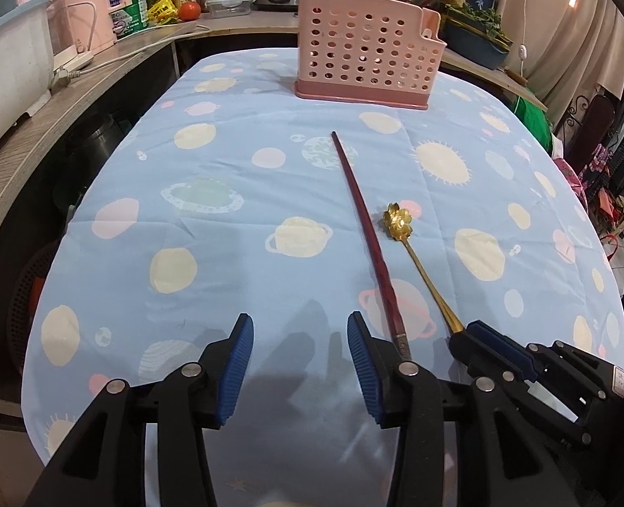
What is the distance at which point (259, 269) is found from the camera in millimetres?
166

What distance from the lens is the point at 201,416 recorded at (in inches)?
2.42

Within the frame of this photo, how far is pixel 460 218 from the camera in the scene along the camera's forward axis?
0.205 m

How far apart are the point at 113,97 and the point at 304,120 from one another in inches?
17.71

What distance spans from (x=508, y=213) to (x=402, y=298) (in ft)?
0.553

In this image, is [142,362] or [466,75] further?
[466,75]

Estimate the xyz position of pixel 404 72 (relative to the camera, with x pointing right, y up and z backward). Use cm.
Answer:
(11.8, 22.5, -26.1)

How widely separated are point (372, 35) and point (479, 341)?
310 mm

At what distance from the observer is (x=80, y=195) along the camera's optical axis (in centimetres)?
34.2

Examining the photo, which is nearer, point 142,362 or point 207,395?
point 207,395

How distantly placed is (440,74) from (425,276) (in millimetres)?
523

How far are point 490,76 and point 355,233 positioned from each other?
0.737 metres

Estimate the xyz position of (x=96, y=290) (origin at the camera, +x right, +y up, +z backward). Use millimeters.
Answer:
(-154, -27, -143)

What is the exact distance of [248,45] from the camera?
18.74 inches

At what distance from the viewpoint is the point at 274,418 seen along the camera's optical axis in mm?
121

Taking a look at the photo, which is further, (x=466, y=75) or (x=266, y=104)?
(x=466, y=75)

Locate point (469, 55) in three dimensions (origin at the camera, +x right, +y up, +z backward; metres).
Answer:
(0.490, 0.595, -0.533)

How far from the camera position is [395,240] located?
0.187m

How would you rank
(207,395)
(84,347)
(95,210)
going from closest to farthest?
(207,395), (84,347), (95,210)

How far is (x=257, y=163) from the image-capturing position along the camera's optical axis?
0.217m

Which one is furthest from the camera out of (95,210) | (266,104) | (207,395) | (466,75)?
(466,75)

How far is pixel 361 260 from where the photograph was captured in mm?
176

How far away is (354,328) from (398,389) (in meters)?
0.042
